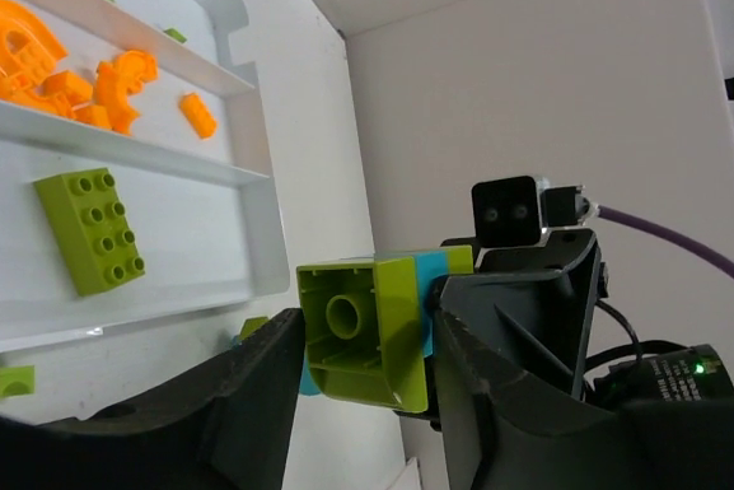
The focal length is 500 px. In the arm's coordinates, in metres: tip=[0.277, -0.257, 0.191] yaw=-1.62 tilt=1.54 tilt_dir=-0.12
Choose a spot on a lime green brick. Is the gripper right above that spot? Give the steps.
Lime green brick: pixel (84, 210)
Going straight down, the gripper lands at: (374, 319)
Error right in the image ≈ 0.004 m
Error up in the image ≈ 0.096 m
Image right, in the arm's axes = (cos(yaw), sin(yaw)) = (cos(-1.62), sin(-1.62)) = (-0.049, -0.999)
Image up, in the arm's axes = (-sin(yaw), cos(yaw)) = (0.999, -0.049)
Move = error right × image right + error up × image up = 0.004 × (-0.049, -0.999) + 0.096 × (0.999, -0.049) = (0.096, -0.009) m
Target = tip + move = (0.277, -0.257) + (0.096, -0.009) = (0.373, -0.266) m
Distance to move = √(0.096² + (-0.009)²) = 0.096 m
Lined up (within 0.02 m)? 0.096 ≥ 0.02, so no
